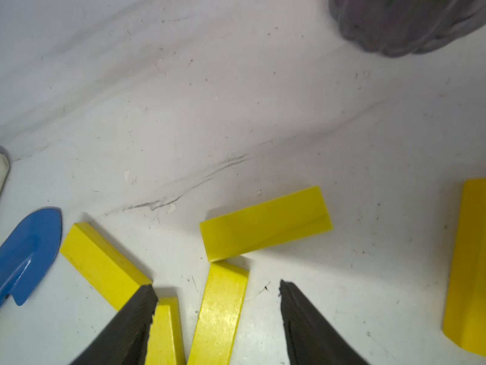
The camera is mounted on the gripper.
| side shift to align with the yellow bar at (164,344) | Left by 4.0 centimetres. |
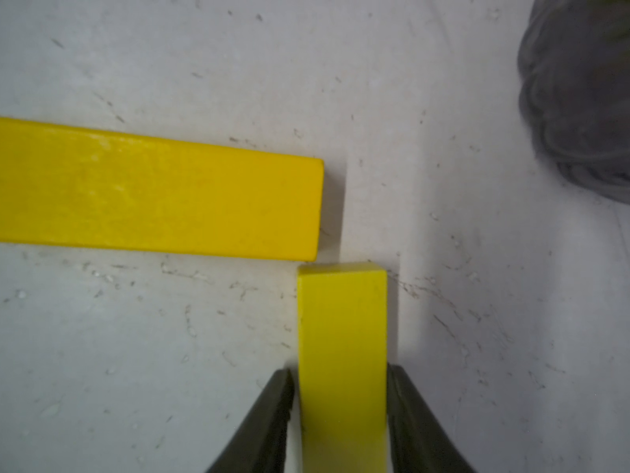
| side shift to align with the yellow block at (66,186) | Left by 7.1 centimetres. |
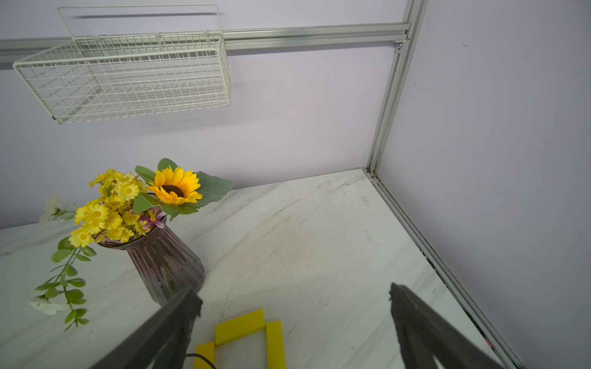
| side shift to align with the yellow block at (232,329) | Left by 11.2 centimetres. |
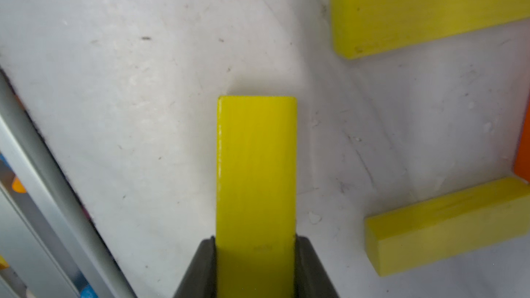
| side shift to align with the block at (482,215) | Right by 12.1 centimetres. |
